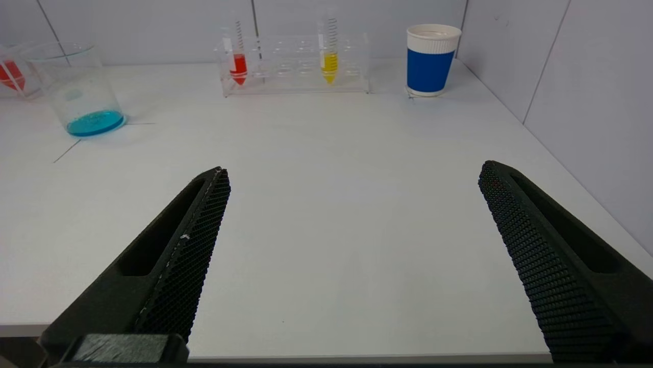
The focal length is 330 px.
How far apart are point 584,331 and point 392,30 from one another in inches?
26.34

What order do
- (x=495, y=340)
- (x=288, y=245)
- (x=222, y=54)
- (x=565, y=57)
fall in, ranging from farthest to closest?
(x=222, y=54)
(x=565, y=57)
(x=288, y=245)
(x=495, y=340)

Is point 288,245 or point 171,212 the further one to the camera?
point 288,245

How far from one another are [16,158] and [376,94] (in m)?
0.494

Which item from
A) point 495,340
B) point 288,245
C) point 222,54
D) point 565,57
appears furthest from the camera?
point 222,54

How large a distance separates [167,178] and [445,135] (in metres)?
0.342

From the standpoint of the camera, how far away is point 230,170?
0.375 m

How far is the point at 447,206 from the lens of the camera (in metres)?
0.321

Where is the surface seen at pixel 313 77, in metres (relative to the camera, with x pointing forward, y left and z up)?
(0.540, 0.025, 0.179)

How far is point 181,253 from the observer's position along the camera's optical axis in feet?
0.280

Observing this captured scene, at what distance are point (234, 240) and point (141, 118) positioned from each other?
0.313 m

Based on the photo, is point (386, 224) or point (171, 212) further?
point (386, 224)

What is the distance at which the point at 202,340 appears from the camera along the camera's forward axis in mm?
222

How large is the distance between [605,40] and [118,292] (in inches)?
16.53

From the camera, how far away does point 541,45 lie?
1.320ft

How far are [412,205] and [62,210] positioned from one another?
350 millimetres

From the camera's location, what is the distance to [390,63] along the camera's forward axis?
647 mm

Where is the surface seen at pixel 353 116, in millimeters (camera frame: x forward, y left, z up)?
(474, -35, 103)

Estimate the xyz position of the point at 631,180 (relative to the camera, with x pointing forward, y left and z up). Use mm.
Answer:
(286, -263, 7)

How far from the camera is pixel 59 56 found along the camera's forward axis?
1.253ft

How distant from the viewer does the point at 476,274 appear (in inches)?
10.15

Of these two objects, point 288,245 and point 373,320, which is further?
point 288,245

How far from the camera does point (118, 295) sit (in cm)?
7.1
